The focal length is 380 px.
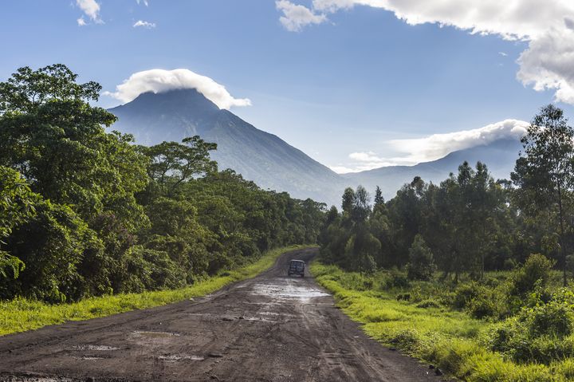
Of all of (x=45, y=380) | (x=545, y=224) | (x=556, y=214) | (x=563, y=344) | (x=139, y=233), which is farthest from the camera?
(x=545, y=224)

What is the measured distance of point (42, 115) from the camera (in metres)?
15.6

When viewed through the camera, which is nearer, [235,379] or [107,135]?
[235,379]

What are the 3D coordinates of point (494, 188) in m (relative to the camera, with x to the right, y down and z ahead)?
(27.09, -0.31, 50.12)

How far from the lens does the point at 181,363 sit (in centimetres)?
766

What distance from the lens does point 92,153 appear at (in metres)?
16.0

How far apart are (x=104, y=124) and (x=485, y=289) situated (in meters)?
21.7

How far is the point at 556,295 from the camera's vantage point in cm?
1015

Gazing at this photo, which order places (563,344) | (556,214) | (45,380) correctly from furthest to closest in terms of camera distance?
(556,214)
(563,344)
(45,380)

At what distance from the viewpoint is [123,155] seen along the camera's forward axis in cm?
2295

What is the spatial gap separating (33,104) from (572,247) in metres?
62.1

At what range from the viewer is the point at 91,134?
16.9m

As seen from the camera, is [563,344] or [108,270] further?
[108,270]

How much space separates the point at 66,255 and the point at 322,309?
40.7 feet

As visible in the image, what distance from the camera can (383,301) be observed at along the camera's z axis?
24.1 meters

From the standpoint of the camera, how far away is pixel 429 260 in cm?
4647

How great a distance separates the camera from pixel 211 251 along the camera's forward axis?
45594mm

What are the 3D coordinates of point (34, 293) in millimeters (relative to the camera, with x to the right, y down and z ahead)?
(-9043, 3686, 13773)

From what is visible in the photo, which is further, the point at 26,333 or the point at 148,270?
the point at 148,270

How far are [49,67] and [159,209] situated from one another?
13166mm

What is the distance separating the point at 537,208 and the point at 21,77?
4018 cm

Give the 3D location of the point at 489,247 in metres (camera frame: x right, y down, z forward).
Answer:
(27.43, 7.68, 52.16)

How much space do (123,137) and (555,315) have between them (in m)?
25.0
